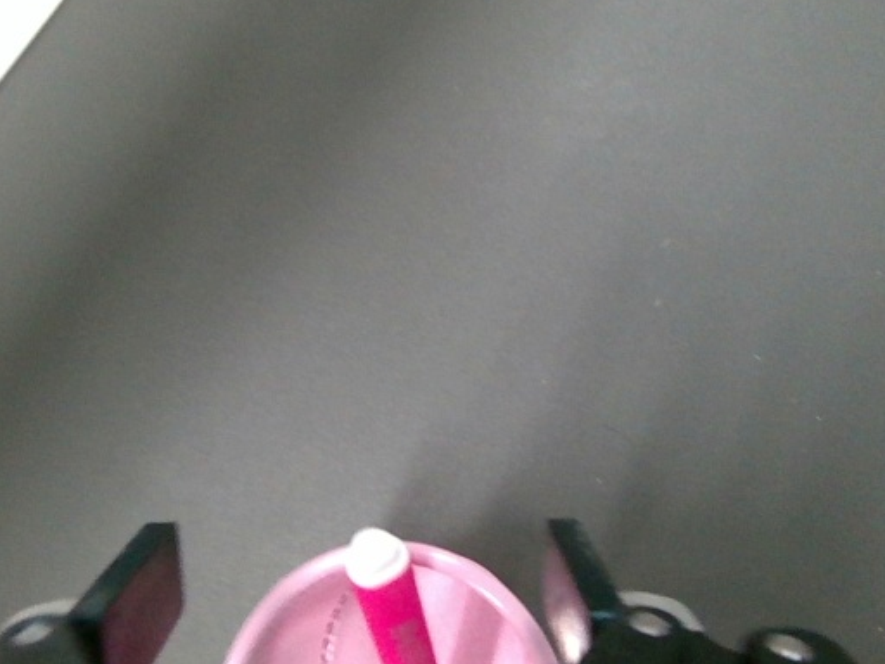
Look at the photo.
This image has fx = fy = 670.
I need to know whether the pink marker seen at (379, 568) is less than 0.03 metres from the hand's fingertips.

yep

